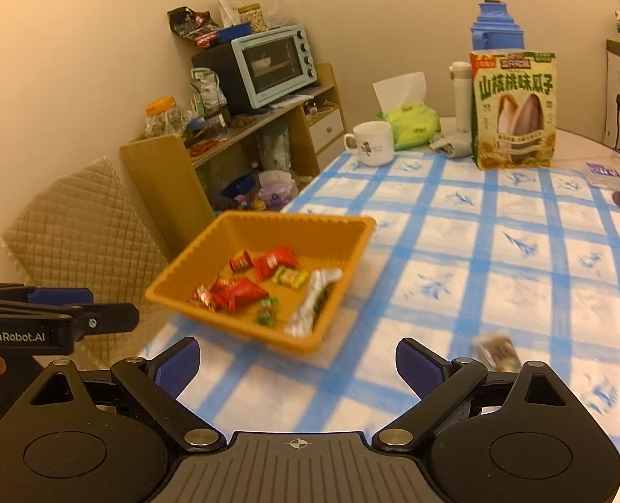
### please estimate depth for the point at (160,213)
1.166 m

### The point at (134,216): more than 0.54 m from the lens or not? (yes/no)
Yes

### Quick one: the point at (467,320) nearer the lens than the point at (420,4)? (yes/no)
Yes

### What's the z-distance of the point at (133,108) from the camera?
1.042 m

### More than 2 m between the camera and the point at (172,242)? (yes/no)
No

### Distance of the point at (269,105) from the lens?
1.247 m

